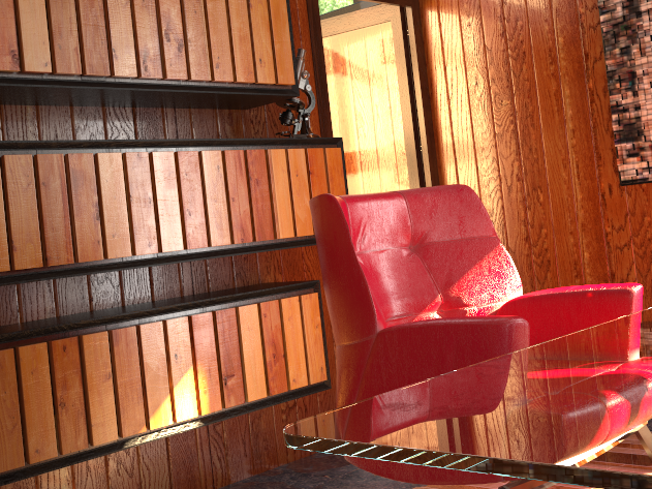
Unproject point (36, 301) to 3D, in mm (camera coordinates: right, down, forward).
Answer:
(-888, 173, 2869)

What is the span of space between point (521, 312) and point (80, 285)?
143cm

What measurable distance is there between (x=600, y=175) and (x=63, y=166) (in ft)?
7.12

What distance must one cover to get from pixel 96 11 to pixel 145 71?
0.75 feet

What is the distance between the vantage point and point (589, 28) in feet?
12.1

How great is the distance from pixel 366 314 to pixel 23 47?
126cm

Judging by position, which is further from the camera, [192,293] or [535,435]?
[192,293]

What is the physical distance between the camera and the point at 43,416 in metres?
2.53

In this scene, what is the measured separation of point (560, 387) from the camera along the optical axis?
3.93 ft

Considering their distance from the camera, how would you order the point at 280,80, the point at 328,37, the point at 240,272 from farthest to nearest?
the point at 328,37 > the point at 240,272 > the point at 280,80

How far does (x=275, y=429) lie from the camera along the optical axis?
3.51 m

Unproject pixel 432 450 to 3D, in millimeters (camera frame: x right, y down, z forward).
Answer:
(110, 212, 959)

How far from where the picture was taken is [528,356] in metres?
1.47

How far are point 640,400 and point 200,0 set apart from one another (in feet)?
7.49

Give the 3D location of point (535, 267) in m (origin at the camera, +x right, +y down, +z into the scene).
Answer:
(0.91, 0.10, 3.97)

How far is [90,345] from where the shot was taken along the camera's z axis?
263 centimetres

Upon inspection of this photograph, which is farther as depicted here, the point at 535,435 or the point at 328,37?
the point at 328,37

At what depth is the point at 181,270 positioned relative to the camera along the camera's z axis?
325 cm

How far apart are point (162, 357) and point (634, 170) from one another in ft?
6.39

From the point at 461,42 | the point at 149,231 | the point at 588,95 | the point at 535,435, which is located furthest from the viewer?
the point at 461,42

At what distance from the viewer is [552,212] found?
389 cm

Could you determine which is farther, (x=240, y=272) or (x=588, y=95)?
(x=588, y=95)

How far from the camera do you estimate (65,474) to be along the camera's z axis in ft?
9.54
